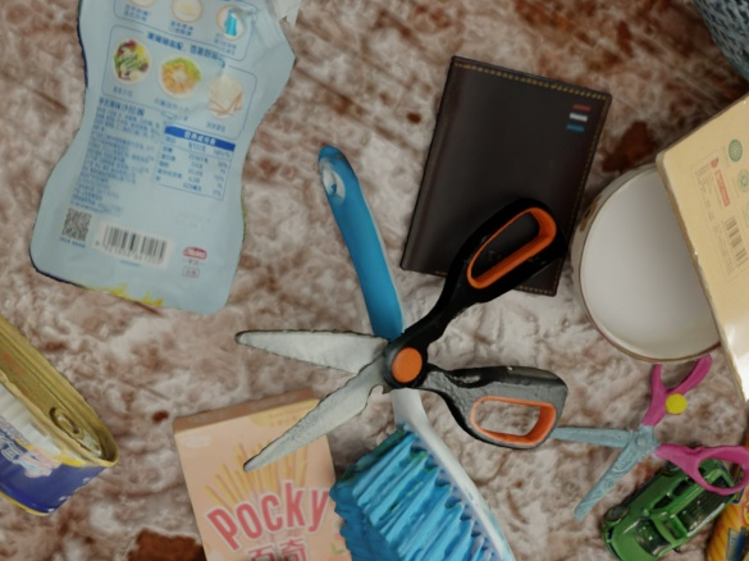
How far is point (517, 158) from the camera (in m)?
0.66
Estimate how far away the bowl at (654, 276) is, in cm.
67.2
